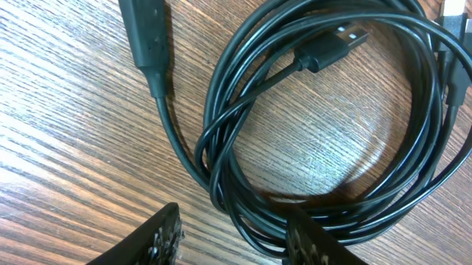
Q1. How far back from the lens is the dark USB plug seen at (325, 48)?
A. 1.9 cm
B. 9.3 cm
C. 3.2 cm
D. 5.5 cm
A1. B.

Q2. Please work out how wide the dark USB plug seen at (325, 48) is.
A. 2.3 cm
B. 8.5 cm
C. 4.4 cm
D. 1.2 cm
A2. D.

